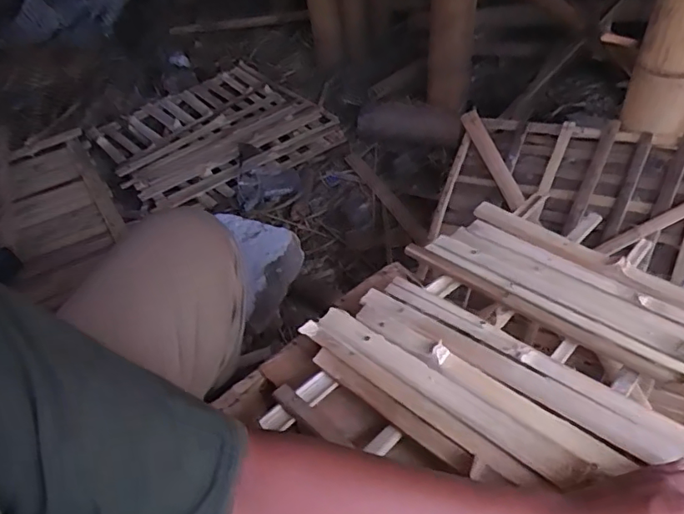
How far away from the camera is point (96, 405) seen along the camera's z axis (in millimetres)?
310

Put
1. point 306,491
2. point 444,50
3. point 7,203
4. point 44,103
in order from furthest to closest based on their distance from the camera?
point 44,103 → point 444,50 → point 7,203 → point 306,491

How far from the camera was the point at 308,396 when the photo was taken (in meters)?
0.558

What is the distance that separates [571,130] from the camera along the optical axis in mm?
961

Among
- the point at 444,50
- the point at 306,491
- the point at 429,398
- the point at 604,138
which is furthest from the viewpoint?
the point at 444,50

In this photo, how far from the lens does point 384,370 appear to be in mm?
576

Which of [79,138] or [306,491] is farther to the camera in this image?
[79,138]

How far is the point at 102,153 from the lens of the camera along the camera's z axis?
1290 millimetres

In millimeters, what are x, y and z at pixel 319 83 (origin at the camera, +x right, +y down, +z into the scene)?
(-60, -468, 1514)

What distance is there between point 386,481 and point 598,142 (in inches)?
28.84

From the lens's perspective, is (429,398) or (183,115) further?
(183,115)

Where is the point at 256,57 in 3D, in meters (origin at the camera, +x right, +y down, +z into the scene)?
(-0.251, -0.585, 1.648)

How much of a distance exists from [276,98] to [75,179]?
0.578 meters

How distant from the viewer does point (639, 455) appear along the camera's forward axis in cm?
50.2

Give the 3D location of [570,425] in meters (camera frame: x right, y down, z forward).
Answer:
(0.213, 0.158, 0.524)

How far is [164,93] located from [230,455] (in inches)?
52.62

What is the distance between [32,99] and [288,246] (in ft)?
3.049

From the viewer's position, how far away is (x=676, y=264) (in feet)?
2.708

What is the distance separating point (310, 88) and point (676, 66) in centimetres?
92.7

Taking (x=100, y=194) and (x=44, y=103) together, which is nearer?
(x=100, y=194)

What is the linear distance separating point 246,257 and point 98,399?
705 mm

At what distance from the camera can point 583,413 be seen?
0.534 m

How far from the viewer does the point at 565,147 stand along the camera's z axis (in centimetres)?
95.8
